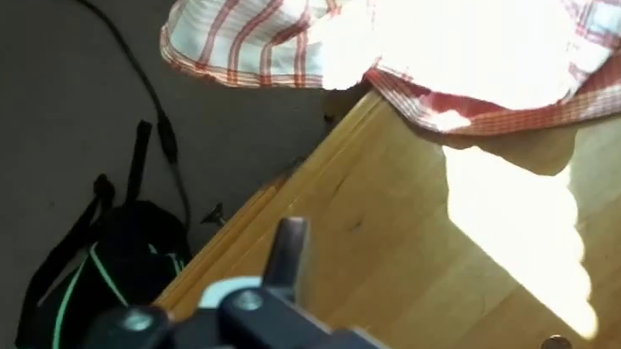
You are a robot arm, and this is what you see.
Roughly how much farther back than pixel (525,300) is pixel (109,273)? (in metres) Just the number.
0.55
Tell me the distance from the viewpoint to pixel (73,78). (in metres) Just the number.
1.33
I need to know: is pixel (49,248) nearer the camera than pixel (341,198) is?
no
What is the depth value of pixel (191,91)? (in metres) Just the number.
1.30
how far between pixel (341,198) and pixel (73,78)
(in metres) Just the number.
1.01
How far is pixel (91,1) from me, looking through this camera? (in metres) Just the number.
1.29
